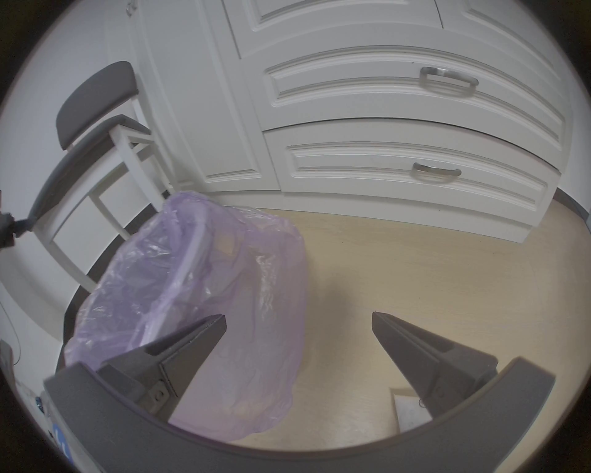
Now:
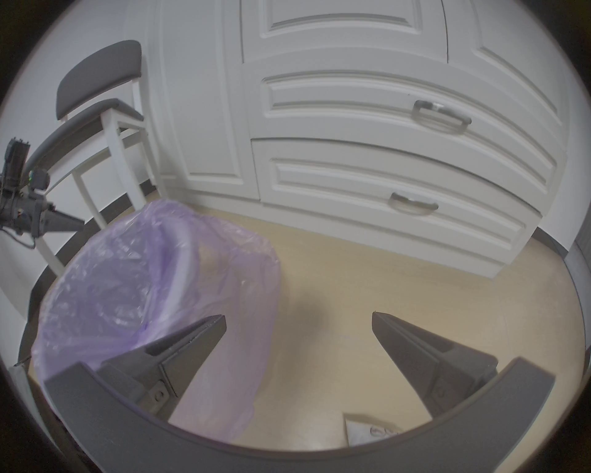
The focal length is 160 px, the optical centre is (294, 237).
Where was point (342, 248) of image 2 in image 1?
[369, 227]
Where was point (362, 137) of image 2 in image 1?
[374, 111]
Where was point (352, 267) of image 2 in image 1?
[382, 244]
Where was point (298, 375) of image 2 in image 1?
[341, 355]
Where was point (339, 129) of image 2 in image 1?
[350, 106]
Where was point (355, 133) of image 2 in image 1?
[367, 108]
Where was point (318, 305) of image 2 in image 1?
[353, 285]
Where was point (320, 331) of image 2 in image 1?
[358, 310]
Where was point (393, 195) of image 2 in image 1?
[415, 165]
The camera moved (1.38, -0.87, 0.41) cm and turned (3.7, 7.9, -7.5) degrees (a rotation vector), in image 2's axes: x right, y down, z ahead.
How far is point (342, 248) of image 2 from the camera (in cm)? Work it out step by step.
In image 1: (369, 227)
Lens distortion: small
With the camera's turn undone = (369, 227) rotated by (-3.7, -7.9, 7.5) degrees = (344, 246)
Parallax in x = 344 - 342 = 2 px, too small to triangulate
Depth ≈ 42.7 cm
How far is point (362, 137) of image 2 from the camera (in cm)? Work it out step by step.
In image 1: (374, 111)
Lens distortion: too large to triangulate
Depth ≈ 25.9 cm
